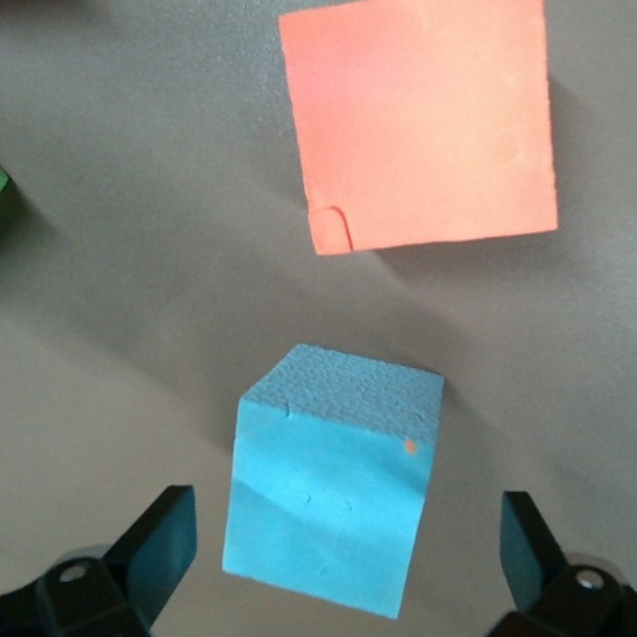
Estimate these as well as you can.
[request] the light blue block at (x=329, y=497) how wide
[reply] It measures about 5.7 cm.
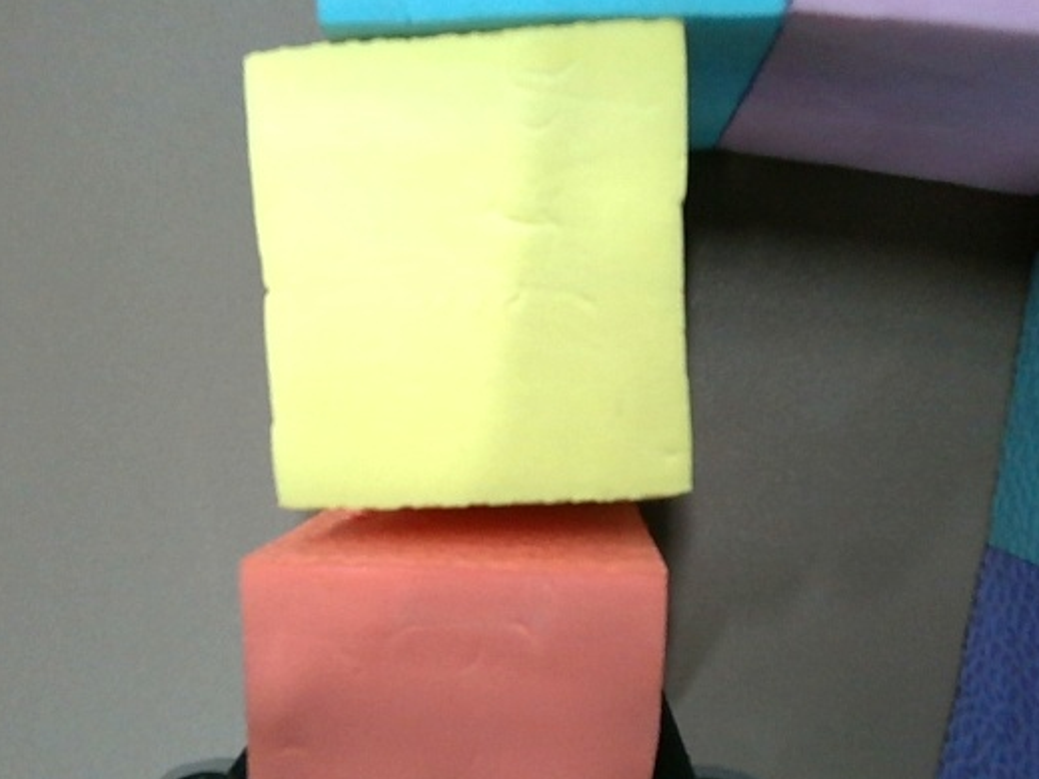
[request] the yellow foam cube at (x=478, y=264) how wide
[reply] It measures about 5.6 cm.
